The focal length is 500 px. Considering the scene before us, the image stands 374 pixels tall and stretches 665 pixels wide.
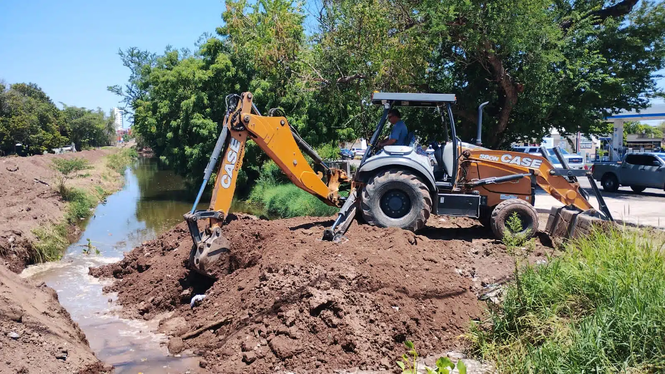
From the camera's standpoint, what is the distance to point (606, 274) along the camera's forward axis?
5.31m

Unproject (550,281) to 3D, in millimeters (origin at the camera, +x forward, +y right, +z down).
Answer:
(5664, 2451, 1061)

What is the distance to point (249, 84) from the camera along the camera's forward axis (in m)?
20.8

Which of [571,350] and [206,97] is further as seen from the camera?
[206,97]

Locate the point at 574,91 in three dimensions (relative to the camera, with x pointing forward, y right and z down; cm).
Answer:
(1805, 864, -343)

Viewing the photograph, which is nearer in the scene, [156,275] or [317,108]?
[156,275]

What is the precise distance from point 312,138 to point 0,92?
34.8 metres

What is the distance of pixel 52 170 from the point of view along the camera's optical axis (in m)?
27.4

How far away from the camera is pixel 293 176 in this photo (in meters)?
8.90

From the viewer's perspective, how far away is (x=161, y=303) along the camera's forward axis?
26.3ft

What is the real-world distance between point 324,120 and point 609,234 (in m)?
14.3

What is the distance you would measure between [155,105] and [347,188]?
19754 millimetres

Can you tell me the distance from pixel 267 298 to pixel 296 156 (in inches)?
123

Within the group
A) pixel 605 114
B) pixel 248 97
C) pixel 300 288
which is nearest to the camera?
pixel 300 288

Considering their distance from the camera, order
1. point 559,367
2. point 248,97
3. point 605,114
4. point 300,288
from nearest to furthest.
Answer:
point 559,367 < point 300,288 < point 248,97 < point 605,114

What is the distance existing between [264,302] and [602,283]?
391 cm

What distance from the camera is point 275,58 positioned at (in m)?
15.7

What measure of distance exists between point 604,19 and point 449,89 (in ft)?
21.1

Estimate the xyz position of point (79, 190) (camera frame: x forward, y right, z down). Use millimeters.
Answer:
(20891, -10486, 129)

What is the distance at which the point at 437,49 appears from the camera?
17.2m

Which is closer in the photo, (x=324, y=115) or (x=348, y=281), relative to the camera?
(x=348, y=281)

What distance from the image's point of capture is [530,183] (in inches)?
364

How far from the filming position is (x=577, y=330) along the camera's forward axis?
16.4 ft
